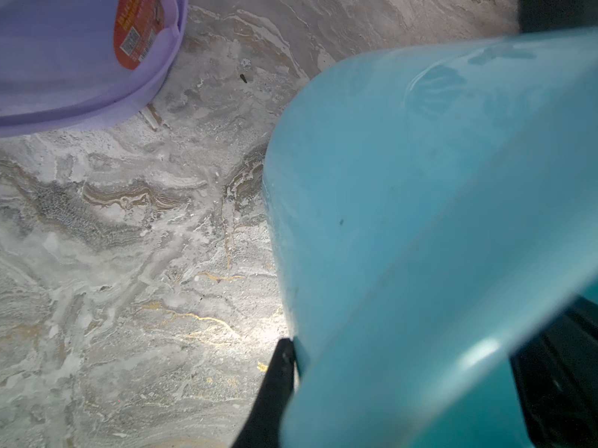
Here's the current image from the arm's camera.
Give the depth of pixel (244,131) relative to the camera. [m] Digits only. 0.249
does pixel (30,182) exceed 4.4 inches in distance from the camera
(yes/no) yes
